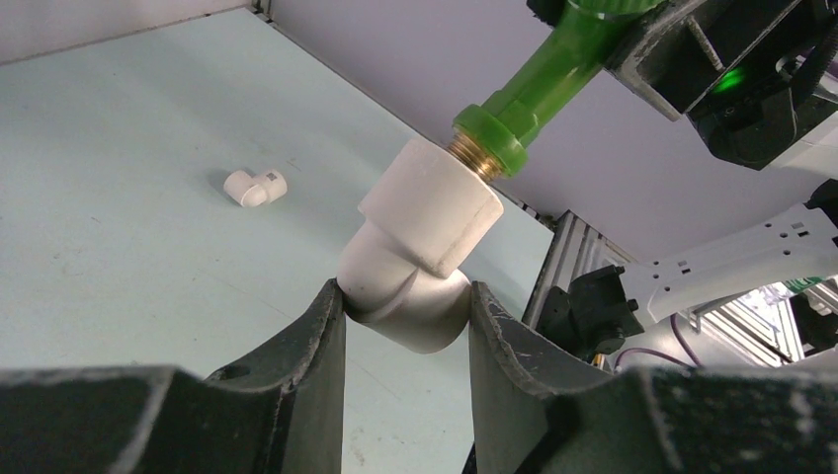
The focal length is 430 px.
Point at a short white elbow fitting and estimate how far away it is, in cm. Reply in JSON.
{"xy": [432, 207], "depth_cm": 12.2}
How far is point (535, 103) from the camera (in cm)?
12.8
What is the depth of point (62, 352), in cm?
36.1
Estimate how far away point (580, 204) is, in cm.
81.1
